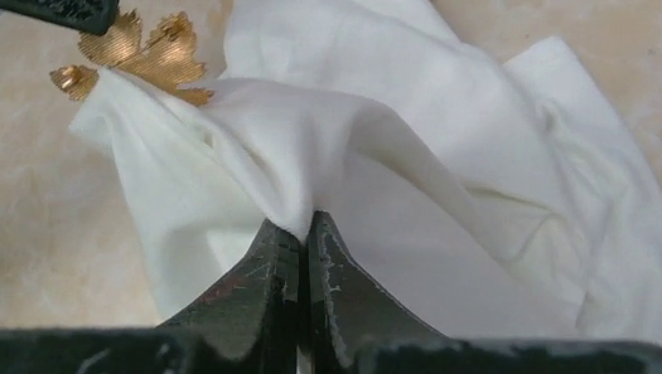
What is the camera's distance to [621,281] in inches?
9.53

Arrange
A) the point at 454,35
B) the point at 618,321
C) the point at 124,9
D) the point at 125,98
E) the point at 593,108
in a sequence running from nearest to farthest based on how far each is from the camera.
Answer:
the point at 125,98 < the point at 618,321 < the point at 593,108 < the point at 454,35 < the point at 124,9

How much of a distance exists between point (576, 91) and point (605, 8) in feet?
0.19

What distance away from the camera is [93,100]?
151mm

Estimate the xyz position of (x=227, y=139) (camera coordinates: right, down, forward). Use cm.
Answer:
(-2.7, -1.2, 13.9)

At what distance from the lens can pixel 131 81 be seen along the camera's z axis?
0.474ft

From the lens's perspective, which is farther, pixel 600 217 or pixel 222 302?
pixel 600 217

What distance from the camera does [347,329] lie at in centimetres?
7.5

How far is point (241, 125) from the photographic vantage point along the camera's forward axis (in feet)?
0.48

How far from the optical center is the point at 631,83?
0.28 metres

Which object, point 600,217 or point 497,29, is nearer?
point 600,217

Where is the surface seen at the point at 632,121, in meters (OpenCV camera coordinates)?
(0.151, -0.033, 0.274)

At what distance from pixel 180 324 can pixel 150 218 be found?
0.09 meters

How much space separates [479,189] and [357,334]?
191mm

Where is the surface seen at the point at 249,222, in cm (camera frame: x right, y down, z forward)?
(-2.2, 0.9, 14.9)

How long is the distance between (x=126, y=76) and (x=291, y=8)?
0.630ft

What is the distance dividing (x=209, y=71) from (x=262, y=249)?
0.962ft

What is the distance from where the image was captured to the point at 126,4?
43.9 cm

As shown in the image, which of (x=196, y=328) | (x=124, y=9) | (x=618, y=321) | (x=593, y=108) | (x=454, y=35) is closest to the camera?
(x=196, y=328)

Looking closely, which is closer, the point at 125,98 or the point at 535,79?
the point at 125,98

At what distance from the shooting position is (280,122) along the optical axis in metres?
0.14

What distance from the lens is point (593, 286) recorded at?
0.804ft

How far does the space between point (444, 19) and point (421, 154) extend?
173 millimetres
